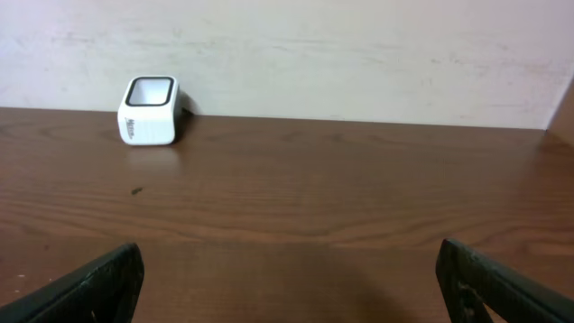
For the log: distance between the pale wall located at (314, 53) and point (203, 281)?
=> 17.1 inches
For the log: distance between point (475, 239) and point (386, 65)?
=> 13.8 inches
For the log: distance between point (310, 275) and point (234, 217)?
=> 4.6 inches
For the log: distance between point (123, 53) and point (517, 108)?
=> 31.1 inches
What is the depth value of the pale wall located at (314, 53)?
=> 21.5 inches from the camera.
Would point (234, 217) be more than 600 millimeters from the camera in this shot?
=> nope
